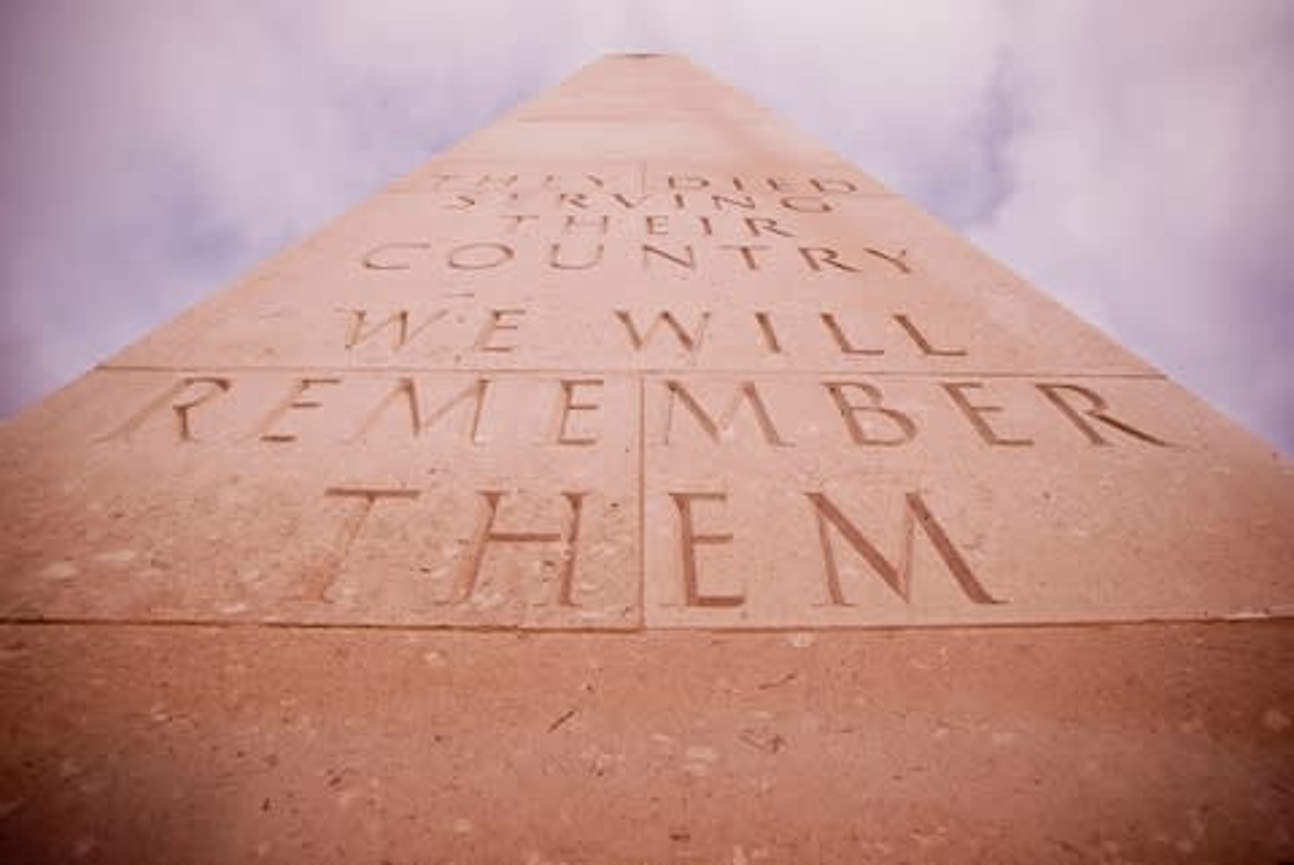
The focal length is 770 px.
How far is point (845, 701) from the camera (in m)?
0.440
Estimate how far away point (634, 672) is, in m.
0.452
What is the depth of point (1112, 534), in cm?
53.8
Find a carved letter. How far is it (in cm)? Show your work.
Pixel: (904, 553)
Endpoints: (818, 529), (1001, 602)
Span in the image = √((1001 − 818)² + (602 − 529)²) = 197 px
Actual span ≈ 14.0 cm
Distance from the camera = focal length × actual span ÷ span in the image = 770 × 14.0 ÷ 197 = 54.7 cm
